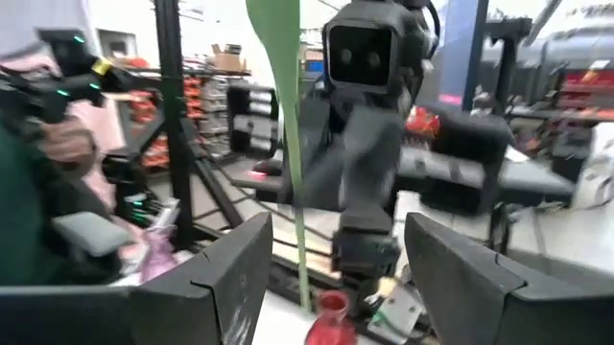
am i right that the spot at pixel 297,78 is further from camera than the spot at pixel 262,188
No.
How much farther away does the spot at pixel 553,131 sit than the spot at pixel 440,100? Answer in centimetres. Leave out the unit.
263.6
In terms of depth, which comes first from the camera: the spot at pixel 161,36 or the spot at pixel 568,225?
spot at pixel 161,36
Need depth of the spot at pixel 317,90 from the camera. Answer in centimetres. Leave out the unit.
19.6
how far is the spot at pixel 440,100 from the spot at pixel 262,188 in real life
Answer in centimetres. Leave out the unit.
47.5
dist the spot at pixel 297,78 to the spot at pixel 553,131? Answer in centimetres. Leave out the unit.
415.6
